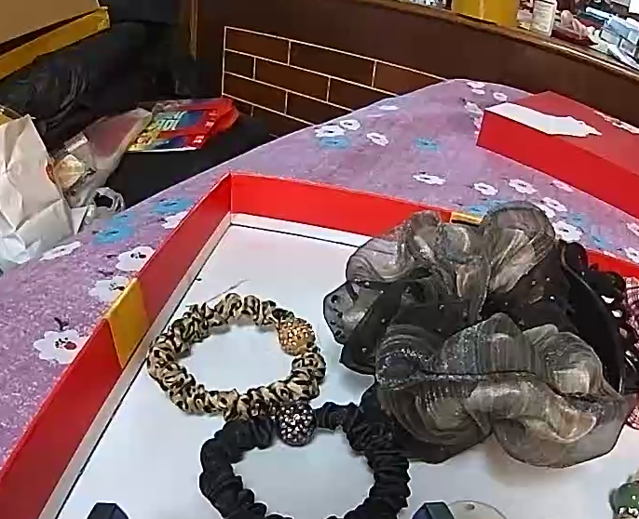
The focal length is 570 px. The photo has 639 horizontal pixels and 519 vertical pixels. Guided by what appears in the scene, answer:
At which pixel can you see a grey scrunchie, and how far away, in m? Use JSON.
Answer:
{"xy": [473, 340], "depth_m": 0.146}

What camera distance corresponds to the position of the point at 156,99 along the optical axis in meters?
1.129

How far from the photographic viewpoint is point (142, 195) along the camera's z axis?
0.951m

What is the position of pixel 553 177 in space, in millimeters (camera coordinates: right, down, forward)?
(202, -78, 467)

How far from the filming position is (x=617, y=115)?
2.561 ft

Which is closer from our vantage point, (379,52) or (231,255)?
(231,255)

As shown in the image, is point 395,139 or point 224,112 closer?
point 395,139

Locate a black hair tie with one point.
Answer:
[305,480]

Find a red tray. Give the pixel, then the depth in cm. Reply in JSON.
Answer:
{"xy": [17, 489], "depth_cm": 11.9}

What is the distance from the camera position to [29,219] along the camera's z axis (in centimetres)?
74.7

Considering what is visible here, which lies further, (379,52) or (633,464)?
(379,52)

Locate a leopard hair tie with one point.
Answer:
(236, 354)

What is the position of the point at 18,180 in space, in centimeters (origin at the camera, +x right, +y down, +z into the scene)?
(-42.4, -12.8, 73.6)

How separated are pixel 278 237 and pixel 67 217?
65.4 centimetres

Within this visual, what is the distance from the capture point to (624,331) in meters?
0.196

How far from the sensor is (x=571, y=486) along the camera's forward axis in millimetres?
171

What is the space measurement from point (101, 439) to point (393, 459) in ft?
0.293

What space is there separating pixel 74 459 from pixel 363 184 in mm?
271

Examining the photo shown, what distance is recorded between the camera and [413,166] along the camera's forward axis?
1.388ft

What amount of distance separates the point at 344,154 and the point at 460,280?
243mm

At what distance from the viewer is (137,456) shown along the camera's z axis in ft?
0.517
